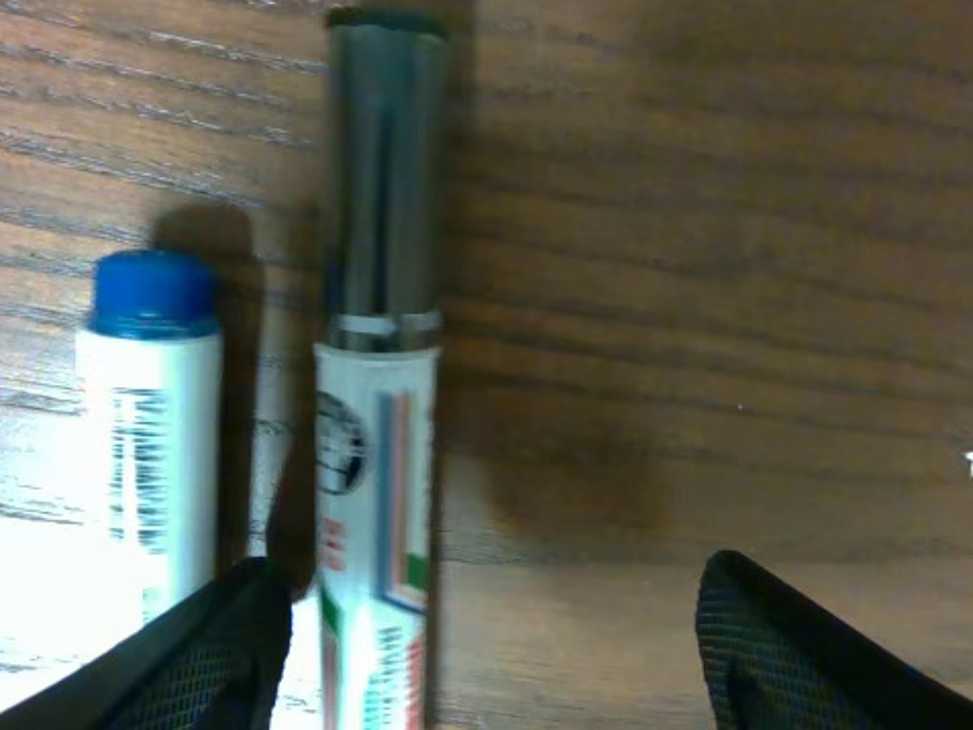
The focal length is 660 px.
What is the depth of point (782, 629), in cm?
7.1
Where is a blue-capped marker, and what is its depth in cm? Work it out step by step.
Pixel: (151, 335)
Endpoints: (86, 441), (217, 441)
Apparent size = 217 - 86 = 131 px
Actual size: about 1.5 cm
Distance = focal length * actual size / apparent size = 660 * 1.5 / 131 = 7.6 cm
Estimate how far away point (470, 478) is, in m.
0.100
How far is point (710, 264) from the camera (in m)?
0.096
